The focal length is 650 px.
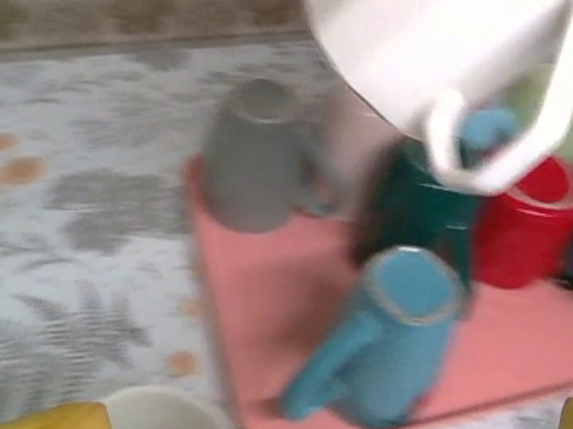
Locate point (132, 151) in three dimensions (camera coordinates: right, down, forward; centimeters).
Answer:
(-12.8, -5.4, 55.2)

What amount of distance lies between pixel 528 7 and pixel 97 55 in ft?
1.684

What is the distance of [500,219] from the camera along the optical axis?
0.462m

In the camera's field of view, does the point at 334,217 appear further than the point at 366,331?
Yes

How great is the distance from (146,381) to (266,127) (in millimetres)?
182

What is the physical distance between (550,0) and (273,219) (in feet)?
1.081

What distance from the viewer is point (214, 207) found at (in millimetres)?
499

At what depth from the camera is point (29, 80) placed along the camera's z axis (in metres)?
0.592

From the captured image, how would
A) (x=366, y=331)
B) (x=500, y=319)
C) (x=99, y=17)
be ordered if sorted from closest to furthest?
(x=366, y=331) → (x=500, y=319) → (x=99, y=17)

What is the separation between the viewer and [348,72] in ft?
0.723

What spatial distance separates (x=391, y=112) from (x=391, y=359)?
0.183 meters

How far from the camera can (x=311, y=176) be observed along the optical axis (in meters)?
0.491

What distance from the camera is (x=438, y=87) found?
216 mm

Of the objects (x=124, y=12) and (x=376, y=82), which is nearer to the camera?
(x=376, y=82)

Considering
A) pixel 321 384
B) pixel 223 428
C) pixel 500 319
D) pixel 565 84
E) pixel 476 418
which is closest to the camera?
pixel 565 84

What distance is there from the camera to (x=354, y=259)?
501mm

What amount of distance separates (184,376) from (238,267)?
0.092 meters

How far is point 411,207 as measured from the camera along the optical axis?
0.416 meters

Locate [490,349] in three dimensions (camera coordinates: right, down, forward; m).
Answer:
(0.147, 0.097, 0.464)

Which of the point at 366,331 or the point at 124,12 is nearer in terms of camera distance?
the point at 366,331

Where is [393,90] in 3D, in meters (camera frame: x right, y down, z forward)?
(0.037, -0.042, 0.219)

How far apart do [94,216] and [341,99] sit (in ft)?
0.675

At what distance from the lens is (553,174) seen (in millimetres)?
472
